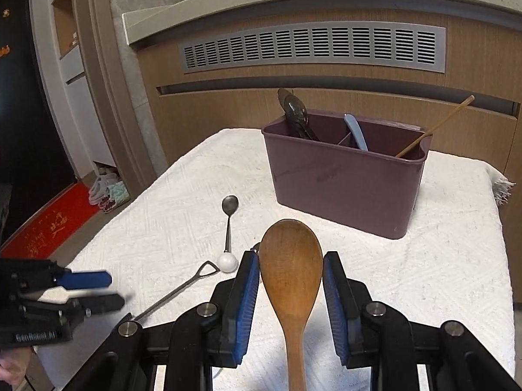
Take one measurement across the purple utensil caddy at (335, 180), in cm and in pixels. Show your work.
Real span ~ 13.1 cm
Opposite edges: (325, 219), (352, 115)
Apparent span = sqrt((352 - 325)**2 + (219 - 115)**2) = 107 px
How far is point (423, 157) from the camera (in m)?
0.226
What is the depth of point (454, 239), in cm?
26.8
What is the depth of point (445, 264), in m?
0.243
